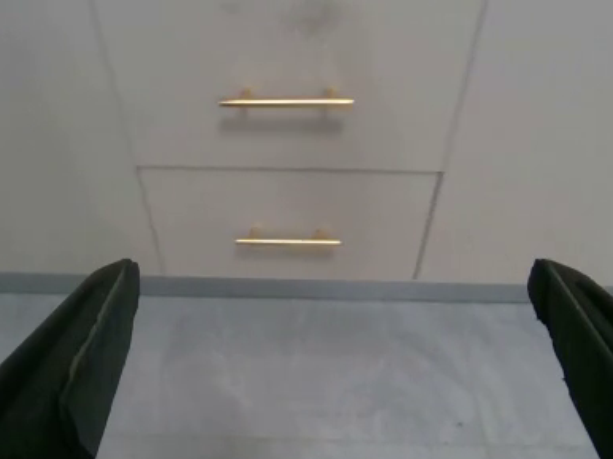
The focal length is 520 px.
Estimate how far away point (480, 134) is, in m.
0.65
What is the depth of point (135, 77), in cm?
59.7
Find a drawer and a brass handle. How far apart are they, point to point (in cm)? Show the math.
Drawer: pixel (362, 207), depth ≈ 74.9 cm
Brass handle: pixel (335, 102), depth ≈ 60.7 cm
Offset in the image plane ≈ 11.3 cm
Depth offset = 74.9 − 60.7 = 14.2 cm
Total distance = √(offset in the image plane² + depth offset²) = √(11.3² + 14.2²) = 18.1 cm
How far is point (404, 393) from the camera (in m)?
0.75
